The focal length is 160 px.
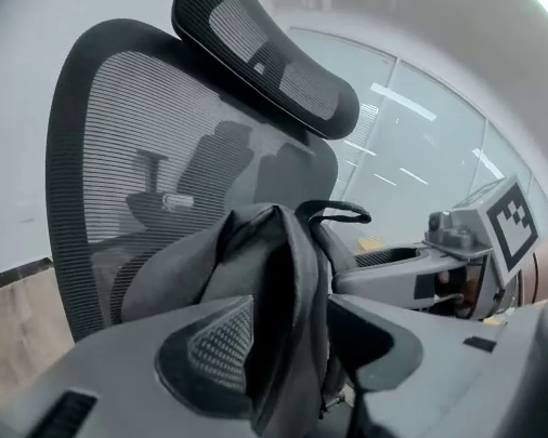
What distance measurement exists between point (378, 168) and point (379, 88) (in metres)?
0.710

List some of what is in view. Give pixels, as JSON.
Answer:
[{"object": "bag", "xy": [270, 267]}]

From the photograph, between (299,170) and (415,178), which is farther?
(415,178)

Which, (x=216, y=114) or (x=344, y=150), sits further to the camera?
(x=344, y=150)

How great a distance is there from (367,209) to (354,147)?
0.504m

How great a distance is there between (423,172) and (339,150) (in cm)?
74.2

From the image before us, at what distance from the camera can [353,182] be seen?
117.0cm

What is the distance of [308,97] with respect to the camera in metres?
0.248

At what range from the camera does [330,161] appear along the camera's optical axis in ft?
1.225

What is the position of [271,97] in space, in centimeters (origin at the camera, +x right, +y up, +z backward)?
(-0.8, 19.0, -22.2)

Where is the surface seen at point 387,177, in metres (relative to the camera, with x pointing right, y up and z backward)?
(0.886, 0.330, -1.090)

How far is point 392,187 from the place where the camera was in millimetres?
1088

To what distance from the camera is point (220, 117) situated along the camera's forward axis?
21.5 cm

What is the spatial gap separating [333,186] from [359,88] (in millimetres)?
1297

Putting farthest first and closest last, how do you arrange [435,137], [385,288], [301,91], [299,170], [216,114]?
[435,137] > [299,170] > [301,91] > [216,114] > [385,288]

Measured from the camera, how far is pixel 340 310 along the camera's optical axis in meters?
0.091

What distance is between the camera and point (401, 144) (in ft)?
3.315

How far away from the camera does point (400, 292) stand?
3.81 inches
